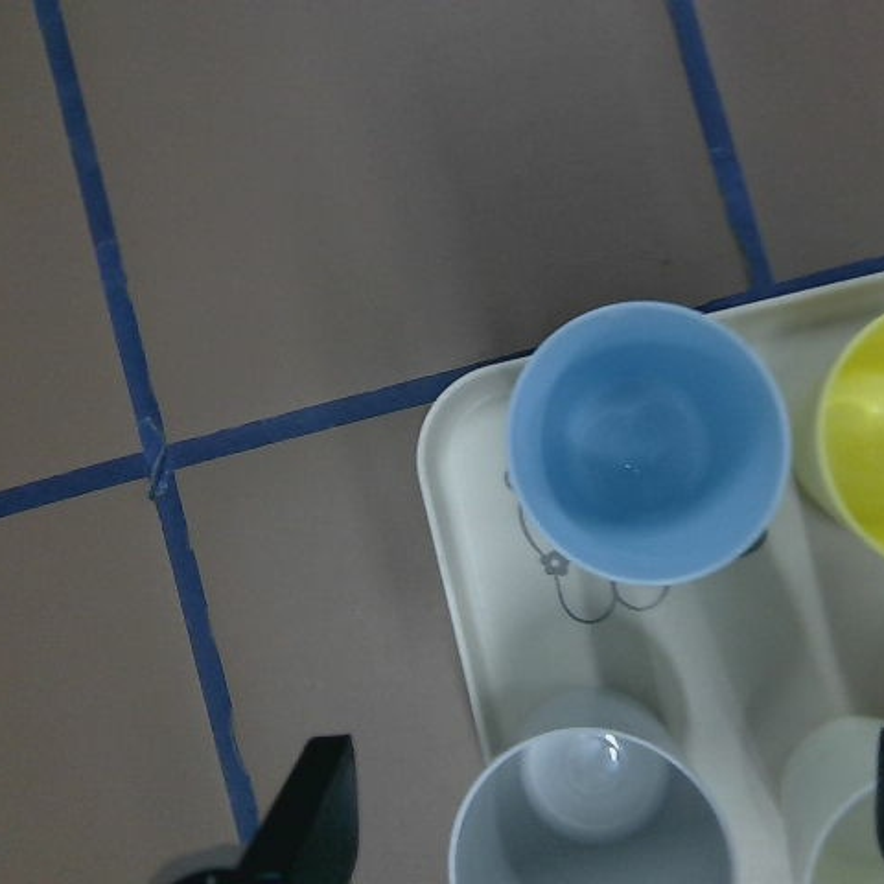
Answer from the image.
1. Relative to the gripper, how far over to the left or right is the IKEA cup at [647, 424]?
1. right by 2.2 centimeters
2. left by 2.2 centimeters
1. right by 2.2 centimeters
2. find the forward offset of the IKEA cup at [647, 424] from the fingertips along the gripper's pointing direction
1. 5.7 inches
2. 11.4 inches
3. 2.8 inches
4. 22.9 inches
1. 5.7 inches
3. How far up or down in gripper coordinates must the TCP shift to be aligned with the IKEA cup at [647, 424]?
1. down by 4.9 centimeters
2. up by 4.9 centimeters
2. up by 4.9 centimeters
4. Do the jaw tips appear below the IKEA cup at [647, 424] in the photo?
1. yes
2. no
1. yes
